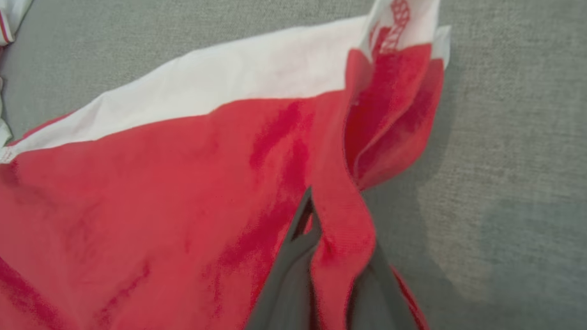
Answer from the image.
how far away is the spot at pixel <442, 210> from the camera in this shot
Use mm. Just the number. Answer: 118
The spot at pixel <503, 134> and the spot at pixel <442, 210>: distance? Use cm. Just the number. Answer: 3.7
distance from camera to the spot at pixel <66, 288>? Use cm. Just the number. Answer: 18.2
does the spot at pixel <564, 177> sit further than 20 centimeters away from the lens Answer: No
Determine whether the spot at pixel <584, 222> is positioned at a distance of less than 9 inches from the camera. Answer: Yes
